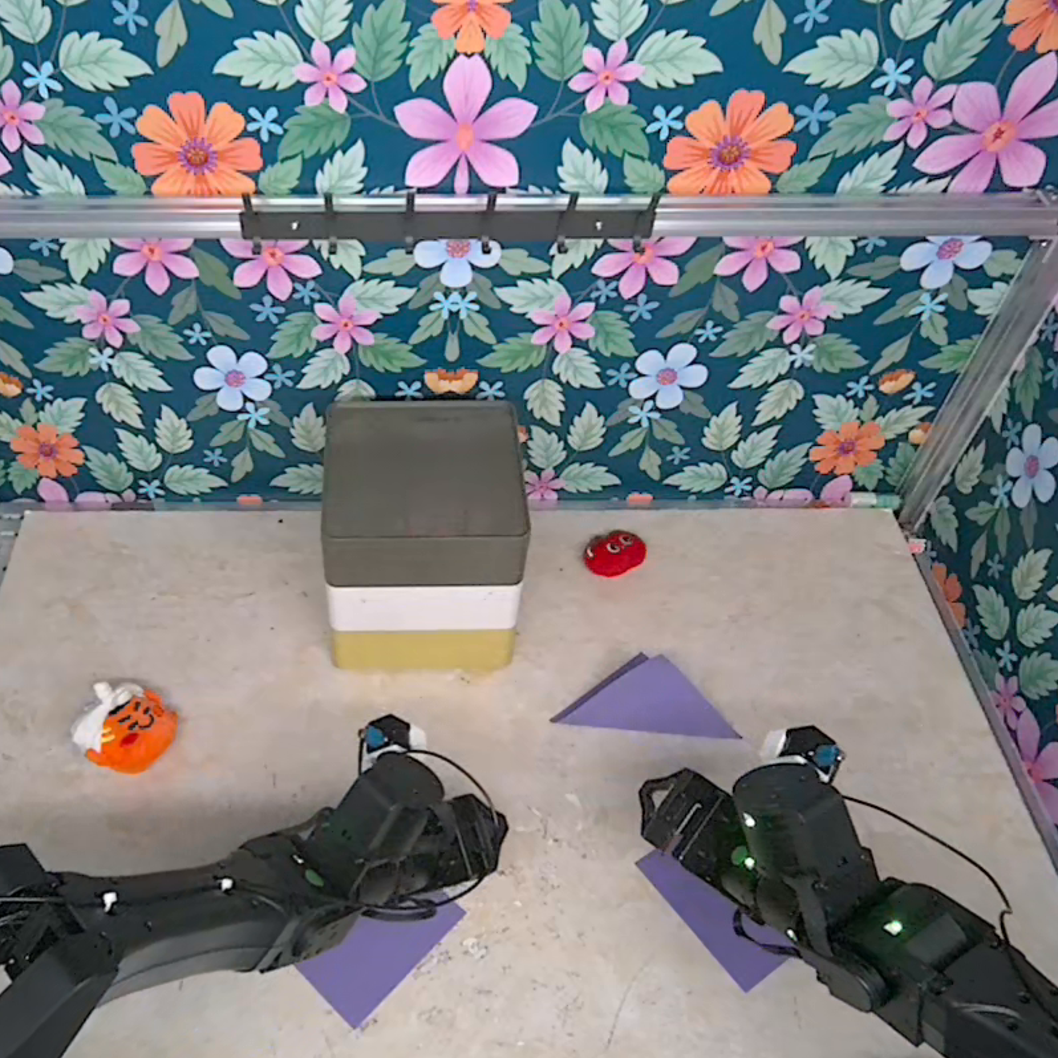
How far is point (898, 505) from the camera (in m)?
1.24
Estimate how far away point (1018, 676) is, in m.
1.06
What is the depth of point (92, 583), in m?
1.16
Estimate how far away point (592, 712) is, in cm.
103.0
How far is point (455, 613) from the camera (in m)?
1.01
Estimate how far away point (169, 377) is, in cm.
111.6
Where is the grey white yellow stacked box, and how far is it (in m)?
(428, 502), 1.189 m
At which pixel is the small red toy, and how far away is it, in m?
(612, 555), 1.138 m
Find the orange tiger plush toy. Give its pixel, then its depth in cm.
(125, 728), 96.4 cm
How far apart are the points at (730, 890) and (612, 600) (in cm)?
46.7
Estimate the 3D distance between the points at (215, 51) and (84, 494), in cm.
58.3
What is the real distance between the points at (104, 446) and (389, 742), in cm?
59.9
